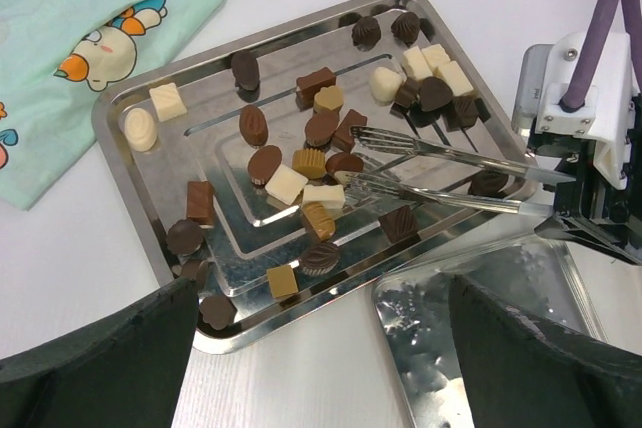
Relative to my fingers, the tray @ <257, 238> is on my left.
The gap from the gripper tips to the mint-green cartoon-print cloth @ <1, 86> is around 36 centimeters.
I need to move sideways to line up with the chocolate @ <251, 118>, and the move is 6 centimeters to the left.
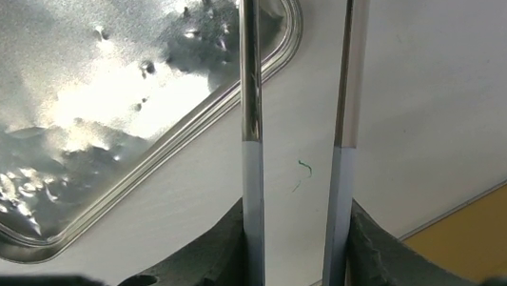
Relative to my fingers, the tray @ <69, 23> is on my left.
